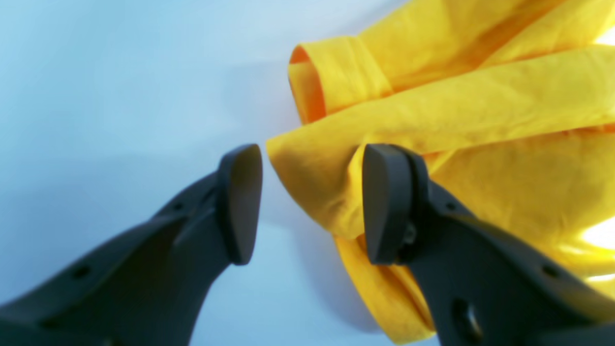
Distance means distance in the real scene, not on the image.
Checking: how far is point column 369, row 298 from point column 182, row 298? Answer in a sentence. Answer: The straight-line distance between point column 369, row 298 and point column 182, row 298 is 95mm.
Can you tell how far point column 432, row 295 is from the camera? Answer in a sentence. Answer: The z-distance from the camera to point column 432, row 295 is 80mm.
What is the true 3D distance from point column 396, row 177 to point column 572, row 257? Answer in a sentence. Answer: Point column 572, row 257 lies at a distance from point column 396, row 177 of about 117mm.
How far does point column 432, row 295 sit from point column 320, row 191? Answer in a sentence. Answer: Between point column 320, row 191 and point column 432, row 295, the distance is 55mm.
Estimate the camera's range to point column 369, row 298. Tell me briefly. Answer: Point column 369, row 298 sits 138mm from the camera.
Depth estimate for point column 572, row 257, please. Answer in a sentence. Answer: Seen from the camera, point column 572, row 257 lies at a depth of 126mm.
